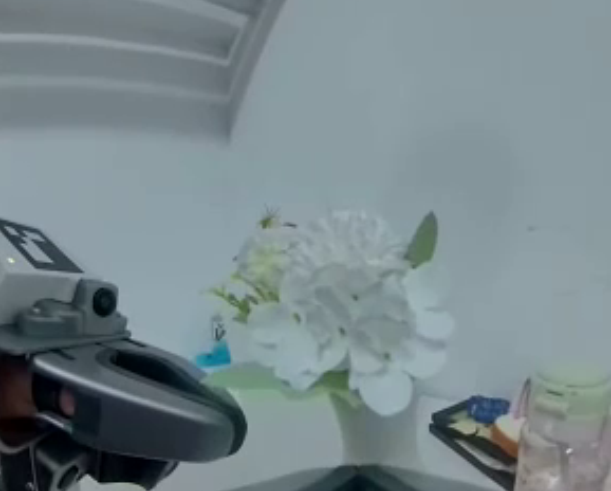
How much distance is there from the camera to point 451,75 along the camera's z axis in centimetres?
53.2

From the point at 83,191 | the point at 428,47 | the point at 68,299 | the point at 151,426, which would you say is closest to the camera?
the point at 151,426

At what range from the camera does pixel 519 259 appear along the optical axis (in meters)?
0.43

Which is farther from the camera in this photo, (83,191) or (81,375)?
(83,191)

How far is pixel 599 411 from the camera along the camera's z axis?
145mm

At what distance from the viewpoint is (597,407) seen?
14.7cm

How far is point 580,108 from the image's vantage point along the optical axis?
0.36 meters

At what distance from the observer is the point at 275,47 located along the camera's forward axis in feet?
3.27

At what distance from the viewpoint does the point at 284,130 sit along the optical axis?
94.9 cm

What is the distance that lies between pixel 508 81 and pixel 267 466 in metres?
0.69

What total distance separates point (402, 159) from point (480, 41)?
26.1 cm

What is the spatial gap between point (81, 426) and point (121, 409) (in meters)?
0.03

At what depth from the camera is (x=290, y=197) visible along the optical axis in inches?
36.33

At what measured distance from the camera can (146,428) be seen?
0.388ft

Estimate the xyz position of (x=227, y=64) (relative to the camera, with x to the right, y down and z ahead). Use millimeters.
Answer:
(-331, -751, 1292)

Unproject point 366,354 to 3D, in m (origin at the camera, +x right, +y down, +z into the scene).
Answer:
(0.023, 0.041, 0.114)

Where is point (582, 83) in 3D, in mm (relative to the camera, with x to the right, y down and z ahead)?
(384, -260, 354)

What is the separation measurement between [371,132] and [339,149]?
0.10 meters

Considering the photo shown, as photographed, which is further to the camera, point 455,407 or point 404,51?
point 404,51

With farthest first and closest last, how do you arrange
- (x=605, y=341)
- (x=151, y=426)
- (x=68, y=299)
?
(x=605, y=341) → (x=68, y=299) → (x=151, y=426)

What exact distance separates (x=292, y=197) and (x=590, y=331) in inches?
30.24

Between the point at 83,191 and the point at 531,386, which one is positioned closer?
the point at 531,386

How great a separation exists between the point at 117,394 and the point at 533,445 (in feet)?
0.93
